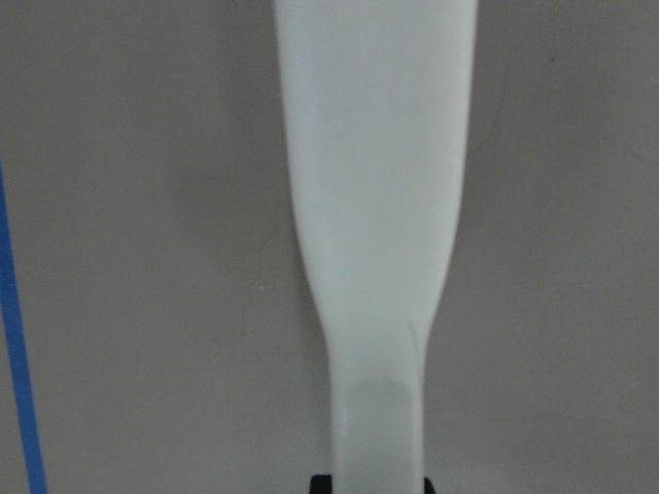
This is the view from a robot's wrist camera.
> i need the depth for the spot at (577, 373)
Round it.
The camera is 23 cm from the spot at (577, 373).
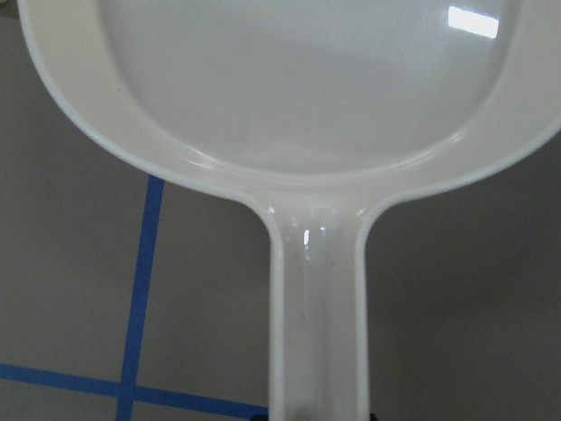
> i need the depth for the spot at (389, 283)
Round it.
The camera is 27 cm from the spot at (389, 283).
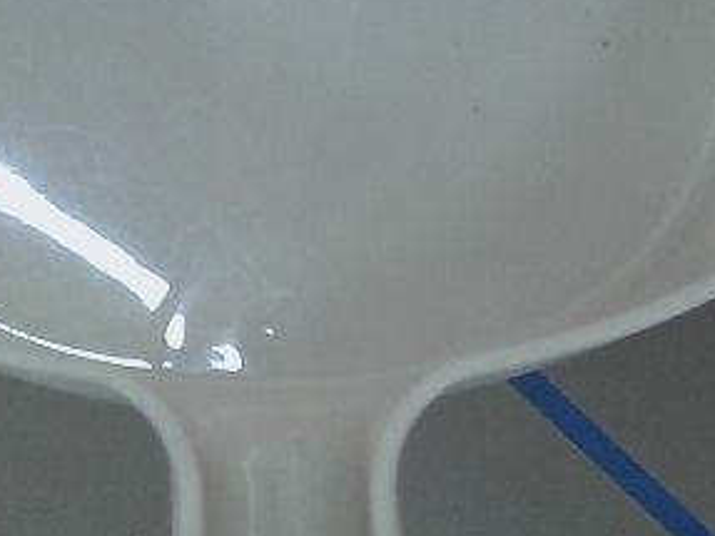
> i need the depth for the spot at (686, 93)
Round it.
The camera is 23 cm from the spot at (686, 93).
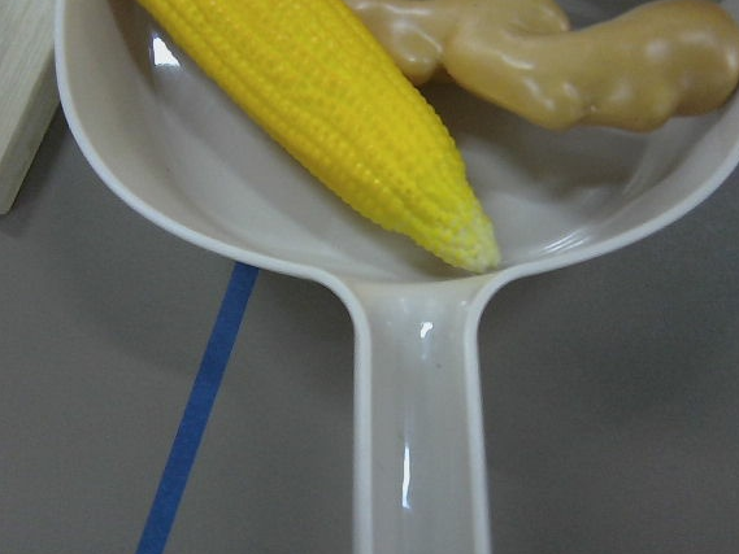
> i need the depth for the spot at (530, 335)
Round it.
The camera is 23 cm from the spot at (530, 335).
